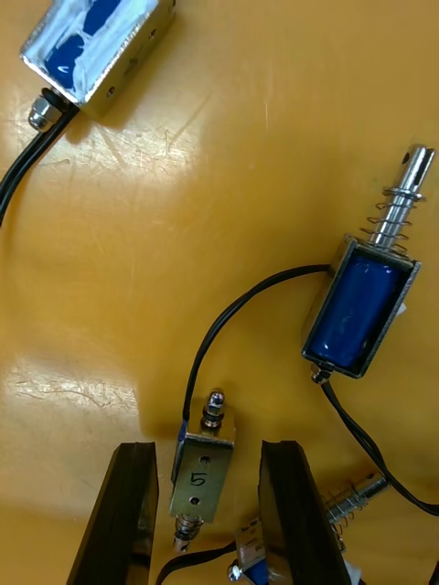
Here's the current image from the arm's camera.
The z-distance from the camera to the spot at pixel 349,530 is 12 cm.
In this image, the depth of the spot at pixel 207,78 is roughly 8 cm.
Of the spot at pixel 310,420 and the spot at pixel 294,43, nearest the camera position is the spot at pixel 294,43.
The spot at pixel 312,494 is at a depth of 8 cm.
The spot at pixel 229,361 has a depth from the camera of 10 cm.
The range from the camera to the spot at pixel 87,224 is 9 cm.
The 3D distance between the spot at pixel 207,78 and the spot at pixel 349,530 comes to 14 cm.
